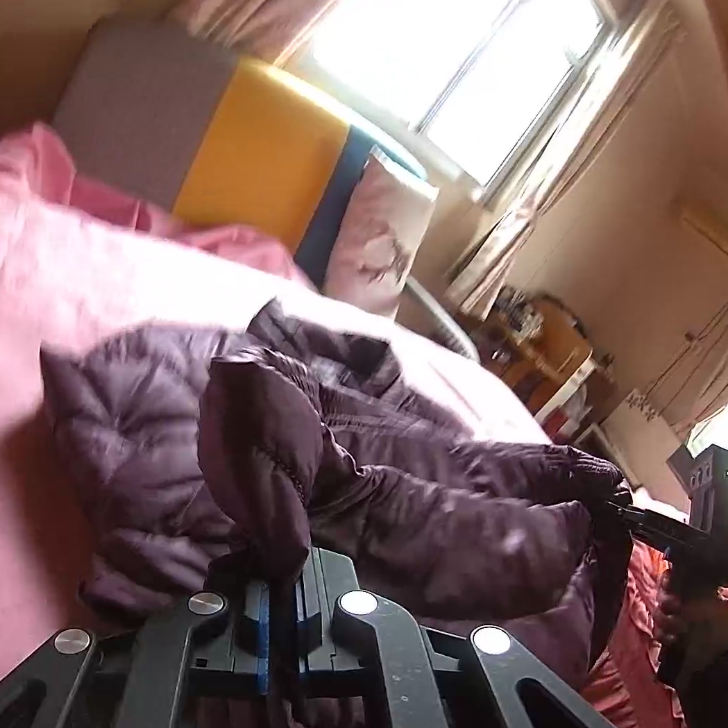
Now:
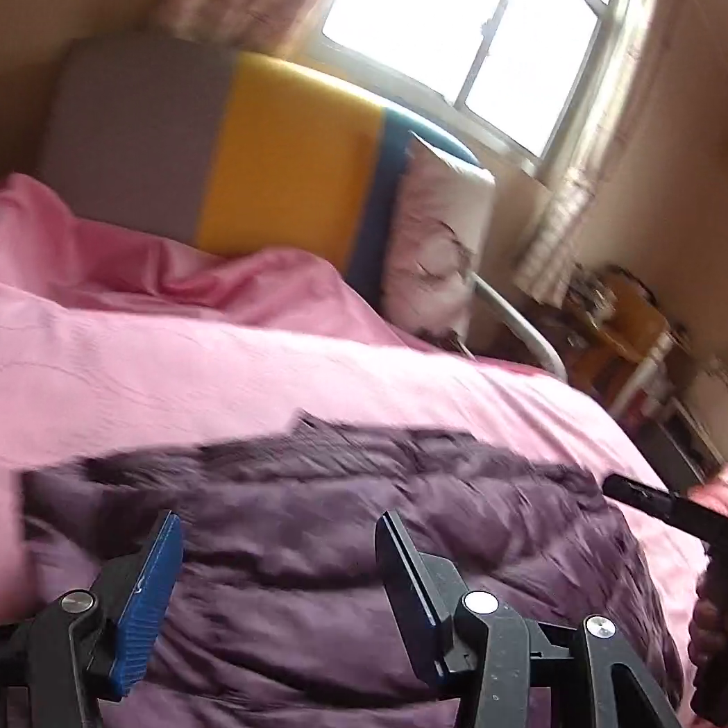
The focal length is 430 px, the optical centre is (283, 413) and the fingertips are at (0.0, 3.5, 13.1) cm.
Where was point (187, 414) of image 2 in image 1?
[185, 305]
